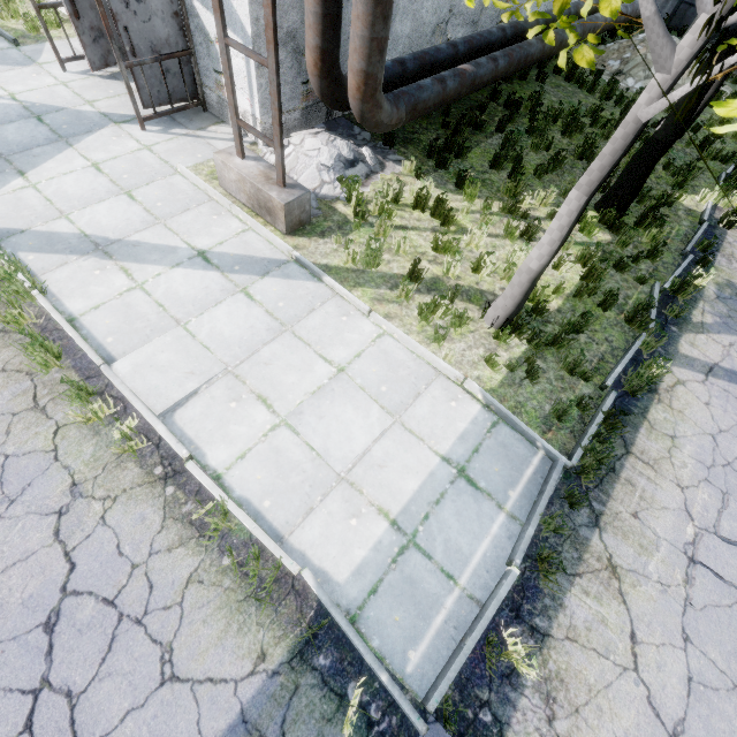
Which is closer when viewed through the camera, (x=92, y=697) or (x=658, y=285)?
(x=92, y=697)

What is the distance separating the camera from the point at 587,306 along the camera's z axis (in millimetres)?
6332

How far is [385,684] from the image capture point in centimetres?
321

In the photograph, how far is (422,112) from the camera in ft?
23.9

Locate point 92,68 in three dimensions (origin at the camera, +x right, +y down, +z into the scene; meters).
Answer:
(-5.98, -6.50, 7.98)

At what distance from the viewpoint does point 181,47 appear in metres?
7.20

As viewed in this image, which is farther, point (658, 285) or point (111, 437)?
point (658, 285)

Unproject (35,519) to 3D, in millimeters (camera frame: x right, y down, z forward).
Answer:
(-3269, 1485, 3613)

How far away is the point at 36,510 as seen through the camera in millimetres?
3654

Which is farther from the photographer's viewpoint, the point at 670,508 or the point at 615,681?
the point at 670,508

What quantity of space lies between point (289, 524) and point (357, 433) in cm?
126

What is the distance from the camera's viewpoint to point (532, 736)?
10.7 feet

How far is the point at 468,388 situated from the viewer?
5.08 meters

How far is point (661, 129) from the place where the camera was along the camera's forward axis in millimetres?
6605

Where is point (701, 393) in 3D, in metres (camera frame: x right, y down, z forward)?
(5.11, 0.38, 5.64)

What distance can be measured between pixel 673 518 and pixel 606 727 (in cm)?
241

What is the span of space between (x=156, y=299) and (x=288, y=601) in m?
4.24

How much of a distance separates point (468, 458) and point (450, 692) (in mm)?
2245

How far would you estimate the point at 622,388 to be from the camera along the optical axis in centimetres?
548

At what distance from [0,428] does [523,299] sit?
650 cm

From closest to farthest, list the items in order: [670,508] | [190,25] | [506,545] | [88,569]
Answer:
[88,569] → [506,545] → [670,508] → [190,25]

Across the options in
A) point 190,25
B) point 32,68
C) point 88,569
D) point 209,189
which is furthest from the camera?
point 32,68

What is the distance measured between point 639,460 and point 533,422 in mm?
1451
